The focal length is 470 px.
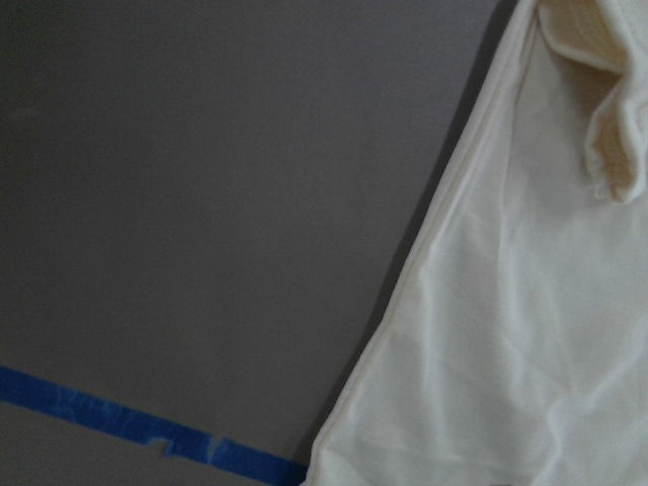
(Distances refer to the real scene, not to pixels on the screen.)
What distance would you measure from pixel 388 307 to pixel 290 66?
0.09 m

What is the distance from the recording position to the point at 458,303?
0.17m

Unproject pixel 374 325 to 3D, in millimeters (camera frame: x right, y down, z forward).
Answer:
(17, 28, 163)

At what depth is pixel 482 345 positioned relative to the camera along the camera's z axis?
6.75 inches

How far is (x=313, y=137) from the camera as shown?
0.15 metres

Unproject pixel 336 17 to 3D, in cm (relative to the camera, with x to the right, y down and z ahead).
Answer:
(0.4, -7.2, 15.0)

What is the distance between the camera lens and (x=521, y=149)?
0.549 ft

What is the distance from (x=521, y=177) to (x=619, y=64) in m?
0.05

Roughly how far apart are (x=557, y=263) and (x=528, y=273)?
0.01 meters

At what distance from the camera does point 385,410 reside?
16.5 centimetres

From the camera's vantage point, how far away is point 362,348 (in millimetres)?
163

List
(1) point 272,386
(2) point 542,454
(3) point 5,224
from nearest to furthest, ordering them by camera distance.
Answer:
(3) point 5,224
(1) point 272,386
(2) point 542,454

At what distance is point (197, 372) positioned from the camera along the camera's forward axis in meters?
0.15

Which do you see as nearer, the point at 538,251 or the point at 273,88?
the point at 273,88

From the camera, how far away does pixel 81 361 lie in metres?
0.14

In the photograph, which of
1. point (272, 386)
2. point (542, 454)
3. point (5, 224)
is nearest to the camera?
point (5, 224)

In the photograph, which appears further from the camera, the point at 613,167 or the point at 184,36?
the point at 613,167

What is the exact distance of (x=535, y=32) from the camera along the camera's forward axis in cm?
16.4

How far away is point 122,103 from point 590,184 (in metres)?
0.16

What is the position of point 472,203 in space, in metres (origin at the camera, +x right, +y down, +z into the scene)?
(0.052, -0.015, 0.165)

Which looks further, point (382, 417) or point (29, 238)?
point (382, 417)

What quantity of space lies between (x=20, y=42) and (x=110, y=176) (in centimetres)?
4.4

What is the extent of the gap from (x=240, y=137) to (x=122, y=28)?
0.148 feet
